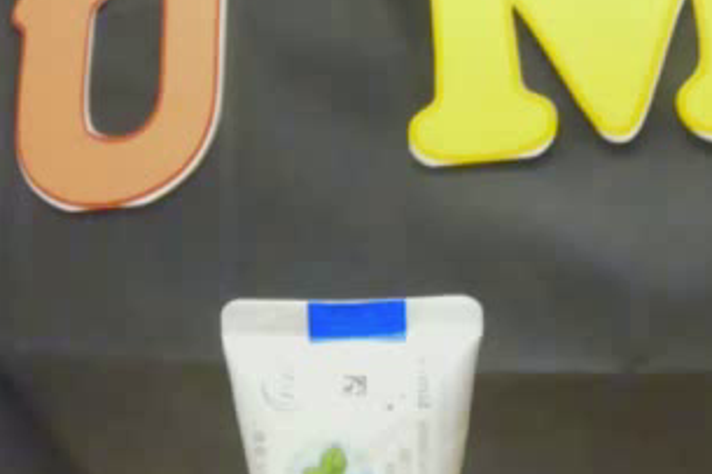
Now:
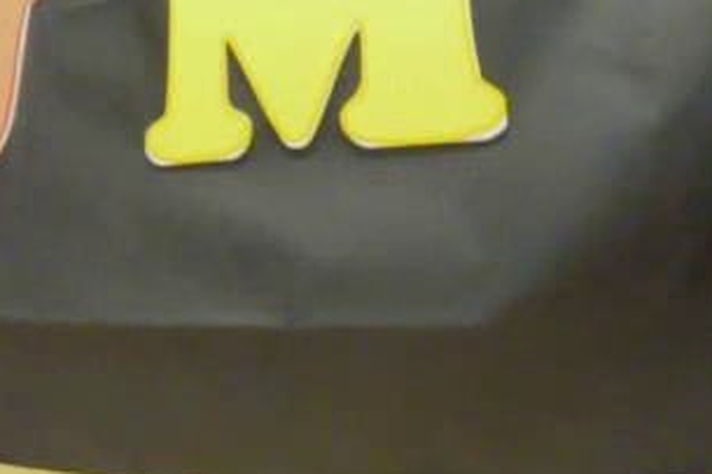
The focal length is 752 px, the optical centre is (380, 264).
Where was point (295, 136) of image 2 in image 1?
[617, 126]
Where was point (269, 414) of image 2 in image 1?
out of view
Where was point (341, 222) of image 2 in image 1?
[679, 238]
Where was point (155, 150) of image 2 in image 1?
[423, 146]
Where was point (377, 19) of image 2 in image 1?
out of view
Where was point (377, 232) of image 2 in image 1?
out of view
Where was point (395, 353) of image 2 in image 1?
out of view
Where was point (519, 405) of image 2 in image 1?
out of view
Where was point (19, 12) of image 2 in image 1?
out of view
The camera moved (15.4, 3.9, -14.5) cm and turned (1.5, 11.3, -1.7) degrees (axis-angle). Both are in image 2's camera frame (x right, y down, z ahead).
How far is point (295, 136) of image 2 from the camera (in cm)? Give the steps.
Match in image 1: (617, 126)
Lens distortion: too large to triangulate
Estimated depth ≈ 68.3 cm
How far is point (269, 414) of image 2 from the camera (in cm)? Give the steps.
Match in image 1: out of view, so can't triangulate
Estimated depth ≈ 68.6 cm
